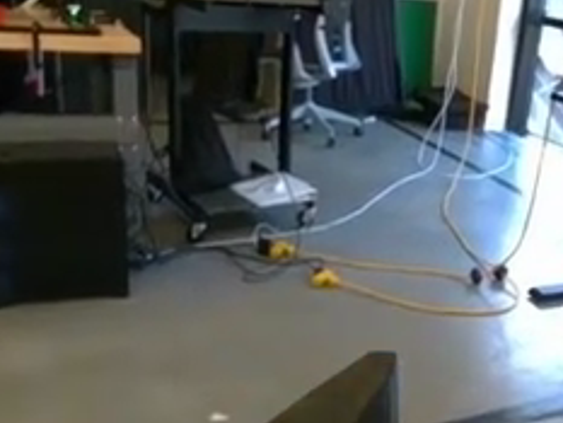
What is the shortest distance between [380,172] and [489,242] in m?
1.06

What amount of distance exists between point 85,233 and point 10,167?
30.7 cm

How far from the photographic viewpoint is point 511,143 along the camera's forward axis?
5.05 metres

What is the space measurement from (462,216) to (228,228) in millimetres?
1145

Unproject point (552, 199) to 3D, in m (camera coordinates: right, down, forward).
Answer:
(1.448, -0.070, 4.015)

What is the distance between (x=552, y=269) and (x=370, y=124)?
8.059 ft

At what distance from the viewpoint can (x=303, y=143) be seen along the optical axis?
4.83 meters

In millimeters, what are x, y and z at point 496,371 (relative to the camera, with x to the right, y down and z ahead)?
(682, 507, 2389)

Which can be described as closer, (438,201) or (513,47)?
(438,201)

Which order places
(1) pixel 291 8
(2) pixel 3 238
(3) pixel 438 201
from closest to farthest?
1. (2) pixel 3 238
2. (1) pixel 291 8
3. (3) pixel 438 201

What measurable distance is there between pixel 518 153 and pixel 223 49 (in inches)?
84.68

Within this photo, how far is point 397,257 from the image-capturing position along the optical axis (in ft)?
10.68

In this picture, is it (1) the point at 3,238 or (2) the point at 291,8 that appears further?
(2) the point at 291,8

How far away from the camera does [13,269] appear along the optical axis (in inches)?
107.20

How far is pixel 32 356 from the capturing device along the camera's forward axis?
2458 mm

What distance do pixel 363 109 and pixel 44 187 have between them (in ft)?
9.99

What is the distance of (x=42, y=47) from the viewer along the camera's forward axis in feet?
8.75

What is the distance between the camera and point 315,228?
3524mm

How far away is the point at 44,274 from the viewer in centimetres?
275.8

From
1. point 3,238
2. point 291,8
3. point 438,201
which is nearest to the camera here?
point 3,238

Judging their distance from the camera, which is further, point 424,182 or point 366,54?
point 366,54

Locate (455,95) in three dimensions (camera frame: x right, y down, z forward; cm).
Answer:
(123.4, -82.0, 544.1)

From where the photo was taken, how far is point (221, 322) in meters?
2.67
